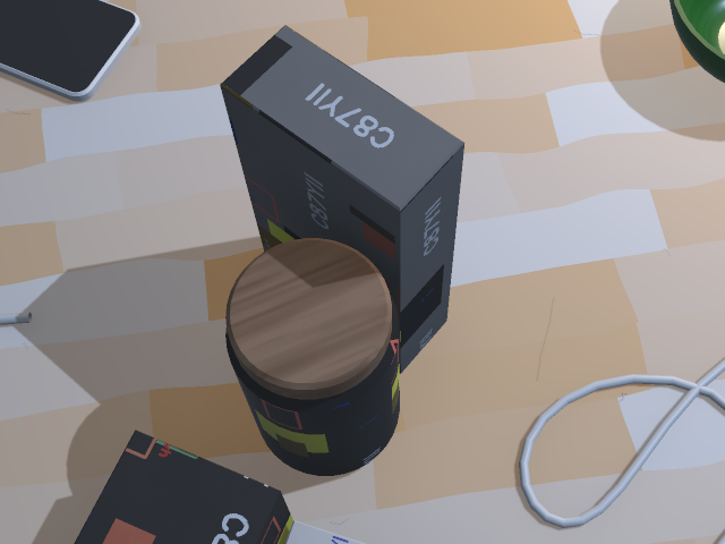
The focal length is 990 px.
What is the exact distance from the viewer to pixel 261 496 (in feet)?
1.362

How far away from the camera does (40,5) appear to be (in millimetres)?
618

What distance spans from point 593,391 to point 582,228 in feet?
0.313

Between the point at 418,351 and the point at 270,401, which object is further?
the point at 418,351

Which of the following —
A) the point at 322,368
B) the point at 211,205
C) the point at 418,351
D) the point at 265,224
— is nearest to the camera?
the point at 322,368

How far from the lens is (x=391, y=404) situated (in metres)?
0.445

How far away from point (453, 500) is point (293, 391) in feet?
0.445

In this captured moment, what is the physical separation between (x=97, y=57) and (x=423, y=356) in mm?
271

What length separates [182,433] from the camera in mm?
498

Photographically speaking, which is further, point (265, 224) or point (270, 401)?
point (265, 224)

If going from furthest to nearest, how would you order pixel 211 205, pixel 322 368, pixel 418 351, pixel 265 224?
pixel 211 205
pixel 418 351
pixel 265 224
pixel 322 368

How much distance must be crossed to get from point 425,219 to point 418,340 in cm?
12.1

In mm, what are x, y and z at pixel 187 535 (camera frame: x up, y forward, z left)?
(-109, 409, 72)

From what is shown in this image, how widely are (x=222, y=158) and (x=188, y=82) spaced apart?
6.0cm

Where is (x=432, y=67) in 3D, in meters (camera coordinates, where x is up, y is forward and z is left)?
(0.123, 0.595, -0.042)

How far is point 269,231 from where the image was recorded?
483 millimetres

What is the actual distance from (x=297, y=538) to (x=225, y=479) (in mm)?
50

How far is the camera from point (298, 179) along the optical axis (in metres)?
0.405

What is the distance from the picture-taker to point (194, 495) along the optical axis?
416 millimetres

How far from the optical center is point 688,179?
55.4 centimetres

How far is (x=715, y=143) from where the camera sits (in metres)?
0.564

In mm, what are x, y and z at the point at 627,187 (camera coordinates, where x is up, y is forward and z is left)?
(47, 553, -148)
